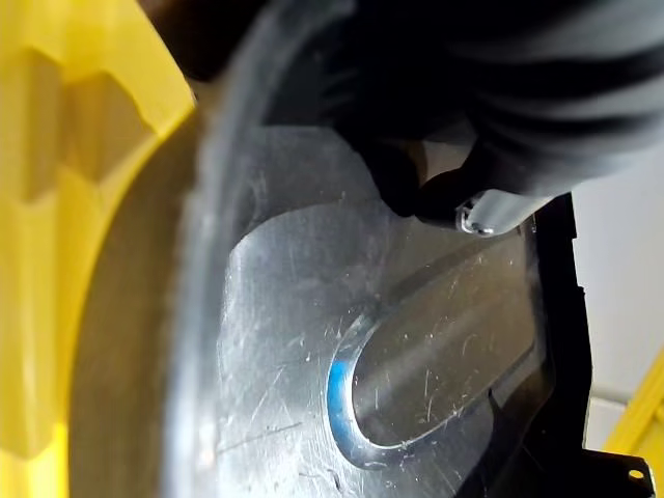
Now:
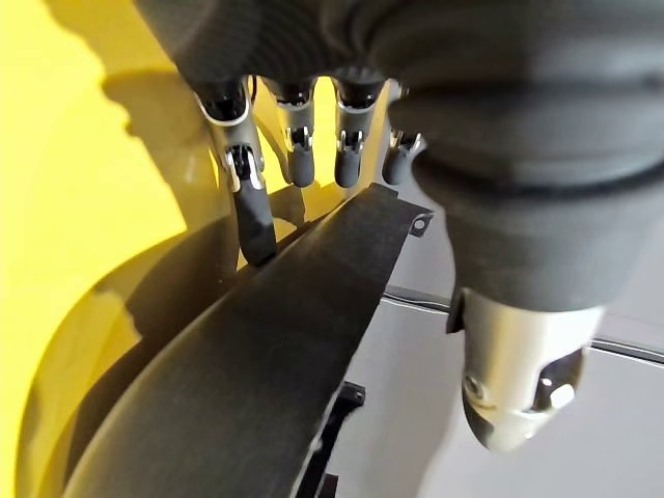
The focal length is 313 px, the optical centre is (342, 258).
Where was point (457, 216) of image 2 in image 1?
on the gripper
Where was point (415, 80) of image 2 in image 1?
on the gripper
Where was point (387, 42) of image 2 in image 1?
on the gripper
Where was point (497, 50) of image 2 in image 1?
on the gripper
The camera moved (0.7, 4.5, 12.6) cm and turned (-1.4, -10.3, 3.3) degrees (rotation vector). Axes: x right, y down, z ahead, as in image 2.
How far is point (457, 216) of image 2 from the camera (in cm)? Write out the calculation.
Match in image 1: it moves with the camera, so can't triangulate
Estimated depth ≈ 5.9 cm
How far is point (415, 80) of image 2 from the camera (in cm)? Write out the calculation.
Match in image 1: it moves with the camera, so can't triangulate
Estimated depth ≈ 5.2 cm
